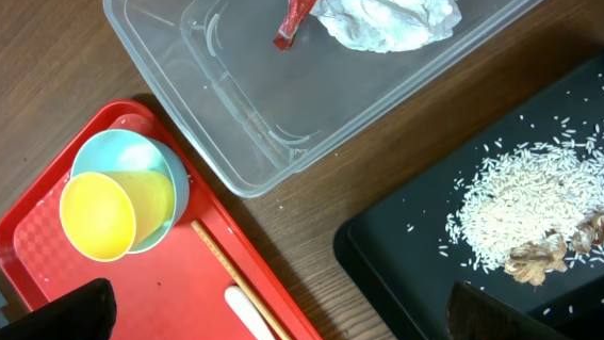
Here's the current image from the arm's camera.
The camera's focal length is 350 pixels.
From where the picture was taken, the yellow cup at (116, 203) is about 0.295 meters away.
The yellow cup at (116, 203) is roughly 0.090 meters across.
